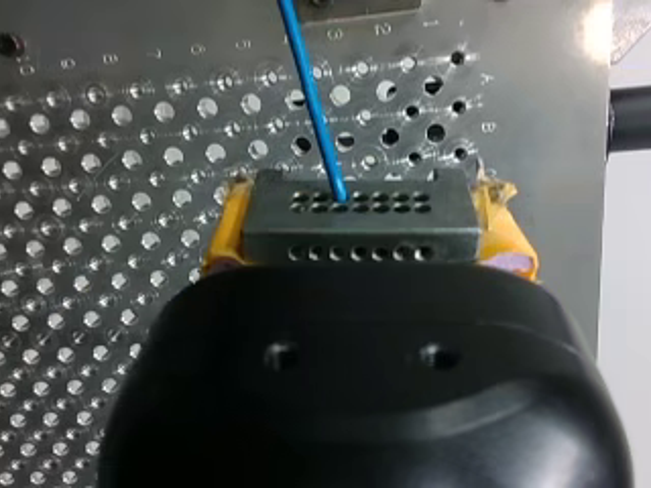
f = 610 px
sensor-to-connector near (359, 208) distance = 12.7cm
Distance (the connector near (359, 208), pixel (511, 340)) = 5.6cm
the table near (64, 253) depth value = 30.9cm
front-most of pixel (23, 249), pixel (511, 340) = pixel (511, 340)
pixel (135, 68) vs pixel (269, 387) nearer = pixel (269, 387)
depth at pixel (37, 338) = 32.8cm
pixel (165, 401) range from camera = 7.4cm
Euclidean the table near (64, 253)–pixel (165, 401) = 26.0cm
